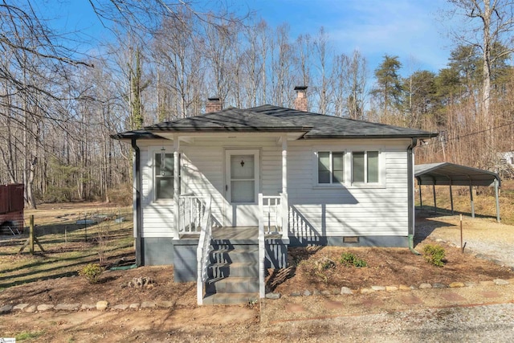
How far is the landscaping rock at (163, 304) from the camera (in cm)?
455.9
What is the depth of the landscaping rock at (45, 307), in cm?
449.6
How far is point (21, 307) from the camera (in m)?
4.512
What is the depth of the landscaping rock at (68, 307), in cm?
450.8
